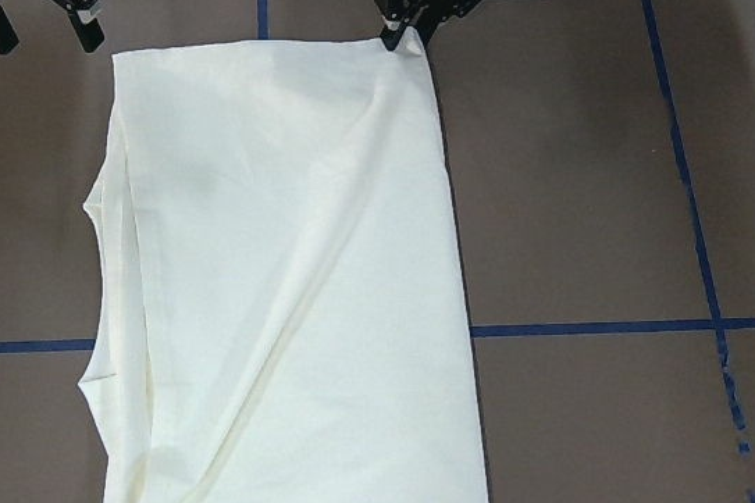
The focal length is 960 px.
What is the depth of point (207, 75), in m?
0.923
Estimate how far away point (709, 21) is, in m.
1.005
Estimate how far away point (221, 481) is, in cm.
77.2
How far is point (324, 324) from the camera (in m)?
0.833
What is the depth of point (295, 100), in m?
0.910
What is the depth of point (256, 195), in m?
0.883
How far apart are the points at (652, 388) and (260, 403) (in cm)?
34.0
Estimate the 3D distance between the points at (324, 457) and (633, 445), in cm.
26.3
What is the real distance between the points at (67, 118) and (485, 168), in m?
0.404
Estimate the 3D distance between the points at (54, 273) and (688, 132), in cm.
61.7
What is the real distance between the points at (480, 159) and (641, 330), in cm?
21.6
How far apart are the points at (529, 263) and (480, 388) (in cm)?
13.2
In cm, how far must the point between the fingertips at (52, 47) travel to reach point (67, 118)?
13.1
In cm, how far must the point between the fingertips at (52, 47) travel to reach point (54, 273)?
19.8
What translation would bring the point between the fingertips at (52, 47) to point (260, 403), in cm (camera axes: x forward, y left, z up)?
0.1, -17.4, -29.7
